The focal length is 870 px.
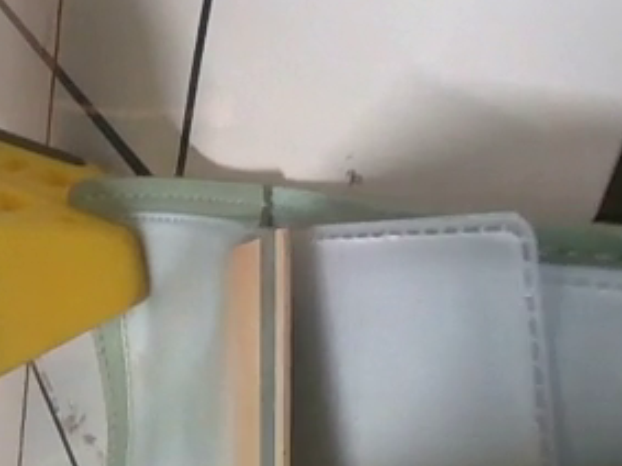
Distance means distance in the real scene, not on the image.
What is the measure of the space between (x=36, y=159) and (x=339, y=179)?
9.9cm

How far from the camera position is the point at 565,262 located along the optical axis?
8.4 cm

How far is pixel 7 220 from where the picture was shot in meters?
0.157

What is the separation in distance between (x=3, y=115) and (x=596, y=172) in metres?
0.274

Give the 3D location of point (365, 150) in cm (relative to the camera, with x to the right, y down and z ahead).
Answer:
(0.7, -1.1, 11.9)

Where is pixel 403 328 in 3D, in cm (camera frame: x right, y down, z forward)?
(1.0, 1.1, 10.0)

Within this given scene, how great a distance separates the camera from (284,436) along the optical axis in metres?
0.108

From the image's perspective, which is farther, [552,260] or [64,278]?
[64,278]

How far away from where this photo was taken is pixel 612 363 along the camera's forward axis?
0.080 meters

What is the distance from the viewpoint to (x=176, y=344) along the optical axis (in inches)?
6.25

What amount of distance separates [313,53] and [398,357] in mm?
51

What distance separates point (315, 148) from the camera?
0.130 meters

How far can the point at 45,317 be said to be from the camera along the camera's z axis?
0.161 metres

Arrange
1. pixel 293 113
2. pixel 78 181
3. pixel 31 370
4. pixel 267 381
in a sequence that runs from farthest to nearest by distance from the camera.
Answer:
1. pixel 31 370
2. pixel 78 181
3. pixel 293 113
4. pixel 267 381

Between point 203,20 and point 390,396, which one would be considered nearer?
point 390,396

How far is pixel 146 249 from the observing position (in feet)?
0.546

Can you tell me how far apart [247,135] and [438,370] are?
6.6cm

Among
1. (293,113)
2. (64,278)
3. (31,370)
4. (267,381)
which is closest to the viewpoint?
(267,381)

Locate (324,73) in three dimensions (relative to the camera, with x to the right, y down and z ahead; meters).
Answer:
(0.002, -0.023, 0.127)

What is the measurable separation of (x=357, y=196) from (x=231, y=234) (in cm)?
3.0

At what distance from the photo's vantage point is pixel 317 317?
0.370 feet

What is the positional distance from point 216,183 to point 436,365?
62 millimetres

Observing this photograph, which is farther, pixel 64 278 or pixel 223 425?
pixel 64 278
